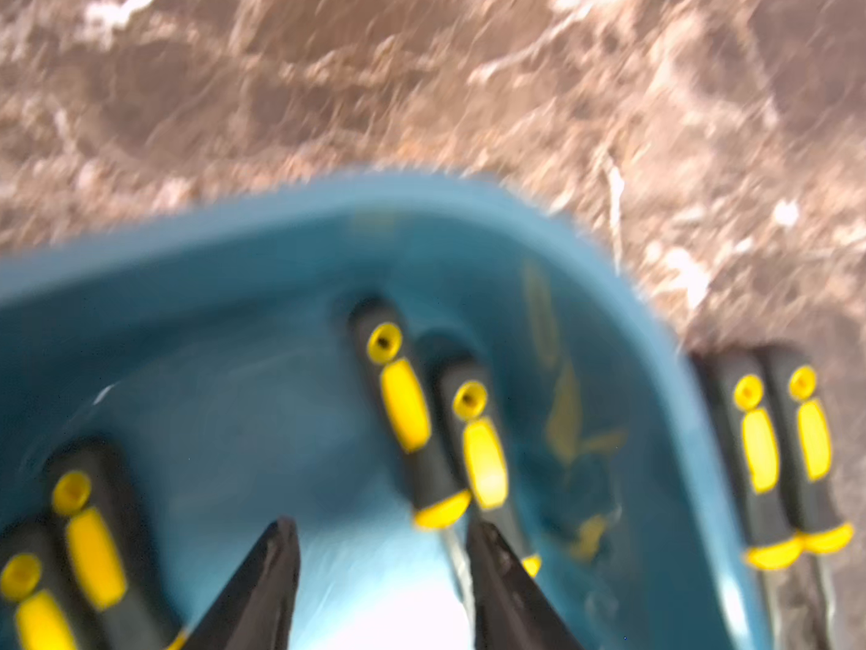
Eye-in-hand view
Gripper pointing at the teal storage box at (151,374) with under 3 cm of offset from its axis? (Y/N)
N
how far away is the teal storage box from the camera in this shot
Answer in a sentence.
The distance from the camera to the teal storage box is 11.8 cm.
